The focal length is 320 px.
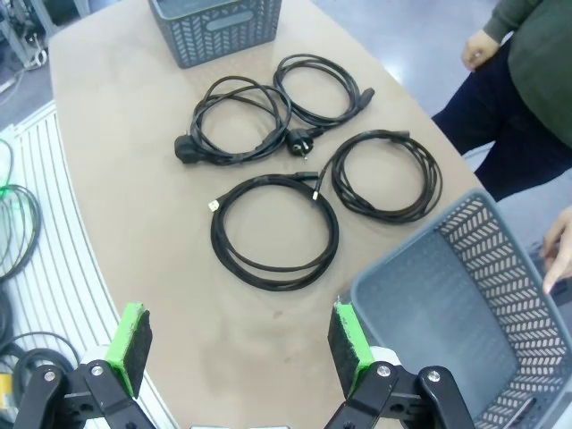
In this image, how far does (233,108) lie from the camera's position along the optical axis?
1.662 ft

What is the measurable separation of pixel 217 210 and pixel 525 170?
77.7 cm

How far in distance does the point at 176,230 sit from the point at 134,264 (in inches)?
3.05

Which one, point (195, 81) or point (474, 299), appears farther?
point (195, 81)

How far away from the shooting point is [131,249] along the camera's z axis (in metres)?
0.42

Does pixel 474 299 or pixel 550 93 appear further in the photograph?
pixel 550 93

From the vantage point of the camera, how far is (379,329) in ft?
1.33

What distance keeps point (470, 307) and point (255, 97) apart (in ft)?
1.57

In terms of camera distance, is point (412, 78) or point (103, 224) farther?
point (412, 78)

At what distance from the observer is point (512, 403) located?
32.8 centimetres

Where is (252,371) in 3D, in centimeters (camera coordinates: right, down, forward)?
(-4.2, 18.7, 38.0)

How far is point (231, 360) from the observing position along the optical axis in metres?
0.38

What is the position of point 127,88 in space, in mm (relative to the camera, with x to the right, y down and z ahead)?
(-291, -246, 514)

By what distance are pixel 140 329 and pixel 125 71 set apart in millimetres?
594

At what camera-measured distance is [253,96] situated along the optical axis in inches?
20.36

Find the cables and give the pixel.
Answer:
(296,138)

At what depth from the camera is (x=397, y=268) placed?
1.421 ft

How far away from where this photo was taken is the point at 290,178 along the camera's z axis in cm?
46.0
